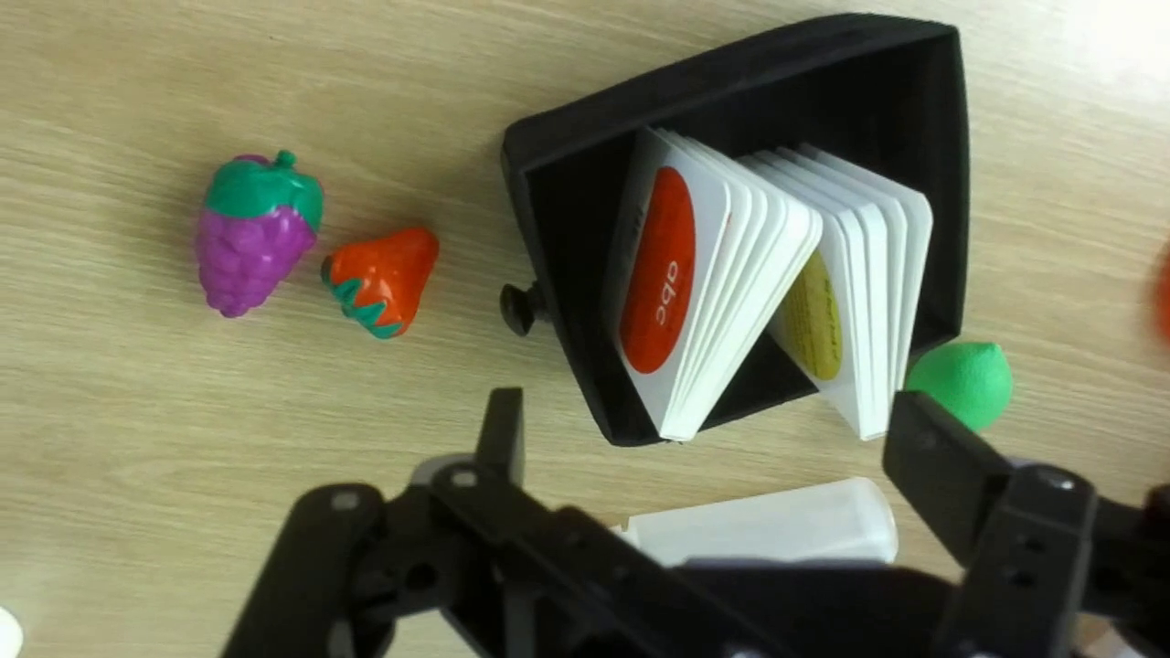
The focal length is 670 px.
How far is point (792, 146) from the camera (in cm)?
30.3
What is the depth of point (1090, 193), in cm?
35.0
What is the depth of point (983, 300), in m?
0.38
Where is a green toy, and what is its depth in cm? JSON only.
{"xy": [963, 382], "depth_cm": 35.4}
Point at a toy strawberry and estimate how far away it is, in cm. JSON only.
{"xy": [383, 279], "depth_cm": 27.8}
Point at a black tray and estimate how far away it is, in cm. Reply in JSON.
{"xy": [732, 68], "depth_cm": 25.1}
